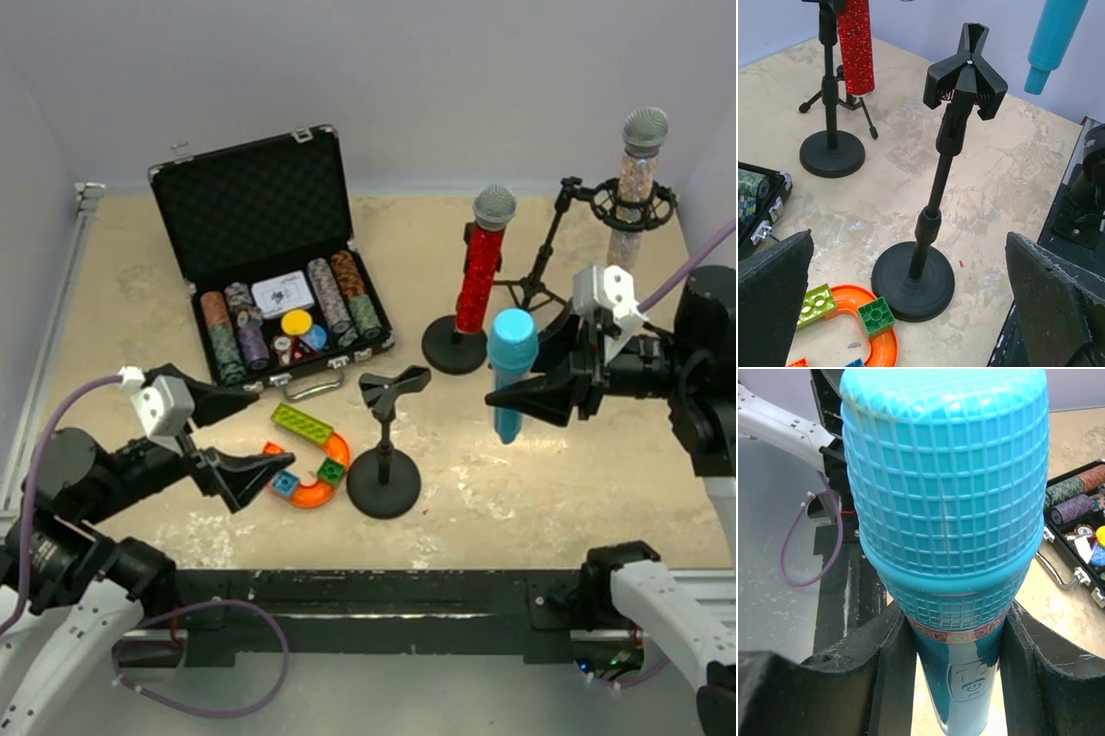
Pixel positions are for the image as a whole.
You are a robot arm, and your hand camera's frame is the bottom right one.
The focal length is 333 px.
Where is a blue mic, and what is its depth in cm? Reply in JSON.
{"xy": [944, 523], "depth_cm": 5.7}
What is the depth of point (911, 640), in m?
0.11
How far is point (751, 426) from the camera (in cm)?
53.4
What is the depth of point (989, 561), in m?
0.07
